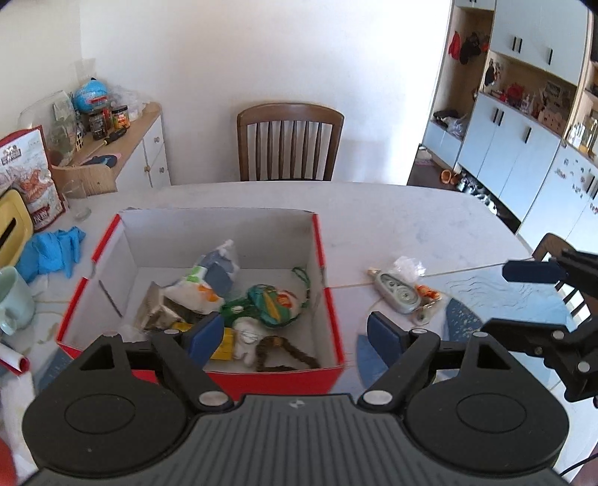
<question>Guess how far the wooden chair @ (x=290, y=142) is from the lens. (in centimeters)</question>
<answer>117.0</answer>
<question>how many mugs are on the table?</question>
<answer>just one</answer>
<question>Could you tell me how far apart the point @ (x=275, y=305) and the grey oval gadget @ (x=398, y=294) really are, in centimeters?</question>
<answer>19.4</answer>
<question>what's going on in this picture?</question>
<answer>a robot gripper is in front of a pale table holding an open box of assorted items and some other clutter, with wooden chairs and white cabinets around the room.</answer>
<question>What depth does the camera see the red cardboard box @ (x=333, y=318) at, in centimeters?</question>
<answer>25.2</answer>
